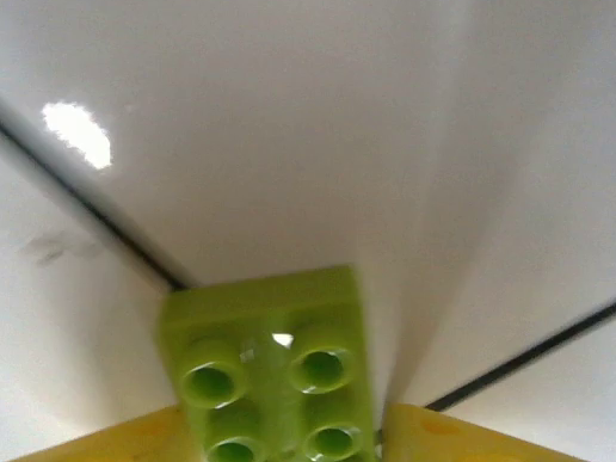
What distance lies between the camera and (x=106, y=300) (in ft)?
0.246

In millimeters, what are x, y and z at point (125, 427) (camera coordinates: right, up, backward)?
(-30, -33, -75)

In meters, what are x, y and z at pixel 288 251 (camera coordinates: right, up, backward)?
(-0.003, -0.003, -0.074)

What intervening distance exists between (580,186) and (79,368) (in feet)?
0.288

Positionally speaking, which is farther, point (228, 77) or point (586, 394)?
point (586, 394)

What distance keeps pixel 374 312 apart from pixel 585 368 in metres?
0.045

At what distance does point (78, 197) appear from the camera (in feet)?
0.219

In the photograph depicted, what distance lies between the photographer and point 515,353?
0.088 meters

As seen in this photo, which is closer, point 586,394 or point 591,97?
point 591,97

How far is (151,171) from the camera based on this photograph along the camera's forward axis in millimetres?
66

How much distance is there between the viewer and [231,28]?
59 mm

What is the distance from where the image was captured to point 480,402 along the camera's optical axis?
9.3cm

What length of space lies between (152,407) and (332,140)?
0.060 metres

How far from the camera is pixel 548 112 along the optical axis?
0.067 m

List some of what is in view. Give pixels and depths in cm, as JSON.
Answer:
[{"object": "small yellow-green brick", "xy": [263, 369], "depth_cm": 7.6}]

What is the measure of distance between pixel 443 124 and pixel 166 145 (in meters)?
0.038

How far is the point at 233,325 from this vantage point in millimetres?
72
